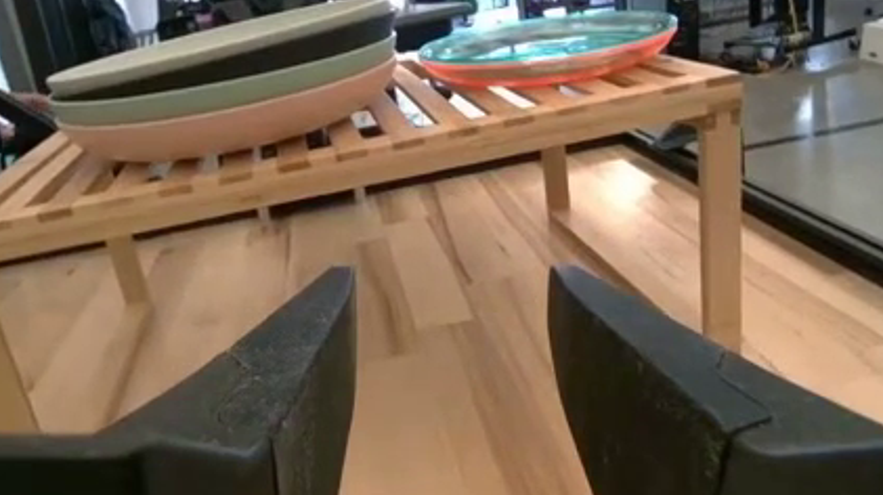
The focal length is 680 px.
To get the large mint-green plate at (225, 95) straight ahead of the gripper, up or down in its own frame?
down
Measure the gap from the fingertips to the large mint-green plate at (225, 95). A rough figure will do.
24 centimetres
